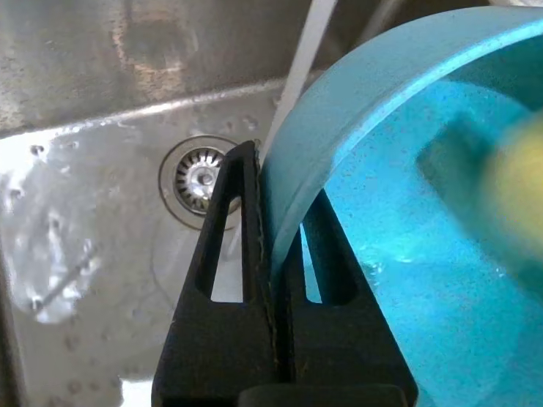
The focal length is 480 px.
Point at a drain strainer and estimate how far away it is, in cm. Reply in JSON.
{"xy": [192, 162], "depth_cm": 53.4}
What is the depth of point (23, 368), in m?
0.442
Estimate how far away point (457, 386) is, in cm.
15.1
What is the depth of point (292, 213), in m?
0.099
